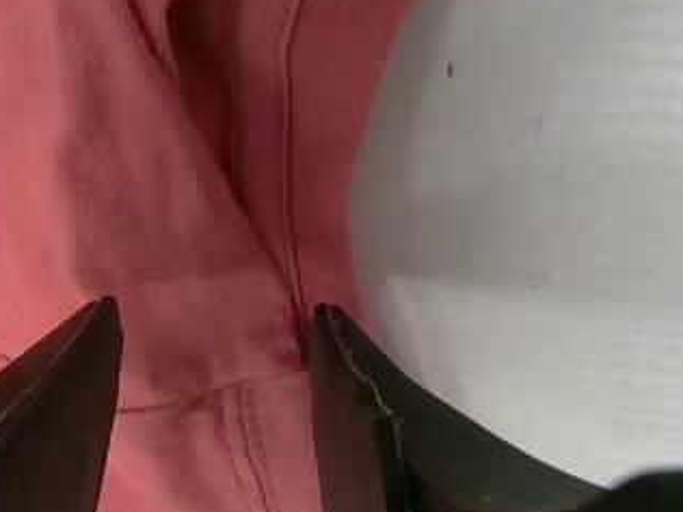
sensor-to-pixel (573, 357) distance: 16.1 cm
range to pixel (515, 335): 16.2 cm
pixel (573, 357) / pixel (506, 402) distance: 1.8 cm
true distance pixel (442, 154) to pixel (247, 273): 4.3 cm
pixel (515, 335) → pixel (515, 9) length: 6.2 cm
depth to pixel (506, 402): 17.2 cm
